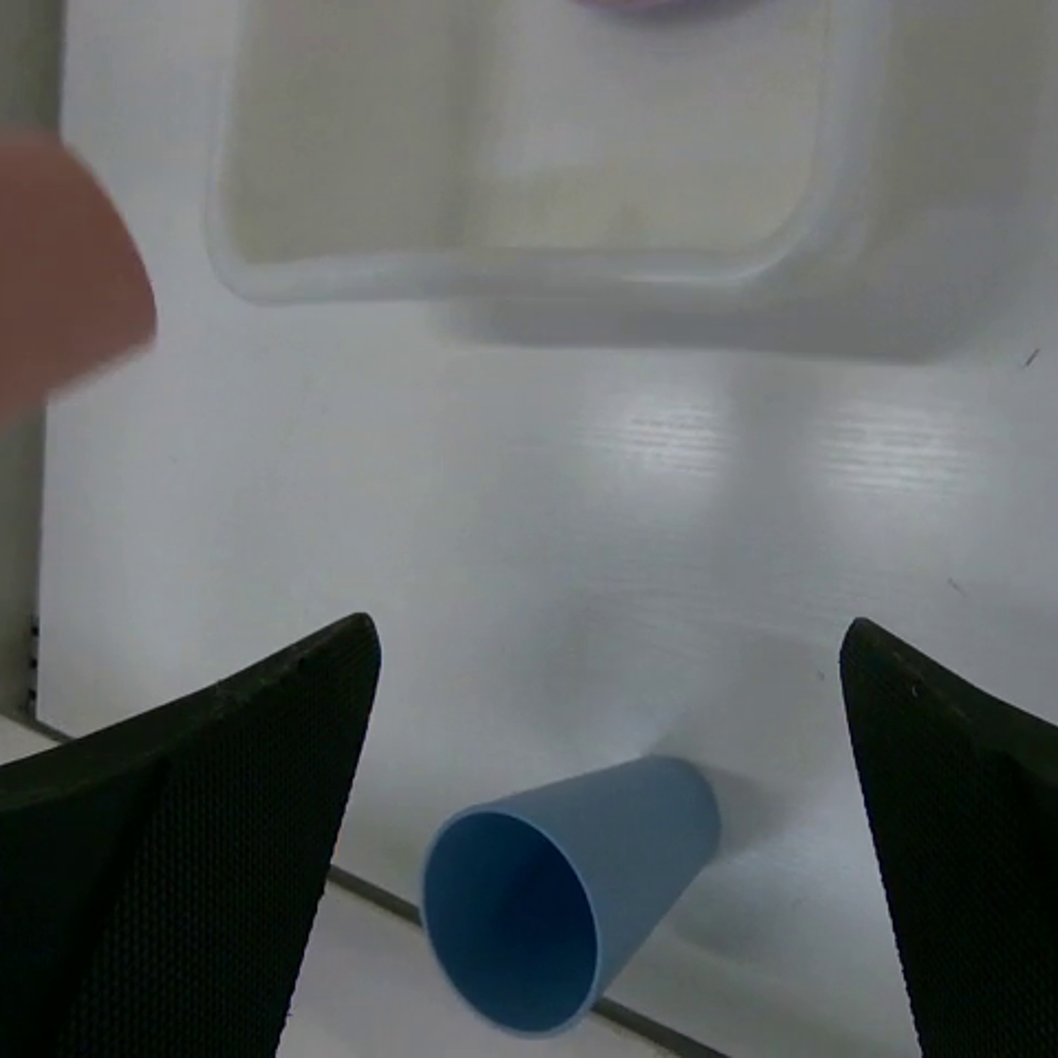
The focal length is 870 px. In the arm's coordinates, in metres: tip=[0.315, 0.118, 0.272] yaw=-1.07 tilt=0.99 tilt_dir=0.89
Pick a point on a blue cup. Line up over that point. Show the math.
Blue cup: pixel (549, 880)
Where the gripper would land: (932, 577)
Offset right in the picture ≈ -0.156 m
Offset up in the picture ≈ -0.141 m
Picture right, in the arm's axes = (cos(yaw), sin(yaw)) = (cos(-1.07), sin(-1.07)) = (0.480, -0.877)
Picture up, in the arm's axes = (-sin(yaw), cos(yaw)) = (0.877, 0.480)
Move = offset right × picture right + offset up × picture up = -0.156 × (0.480, -0.877) + (-0.141) × (0.877, 0.480) = (-0.199, 0.069) m
Target = tip + move = (0.315, 0.118) + (-0.199, 0.069) = (0.116, 0.187) m
Distance to move = √((-0.199)² + 0.069²) = 0.211 m
Lined up already (within 0.02 m)? 0.211 ≥ 0.02, so no
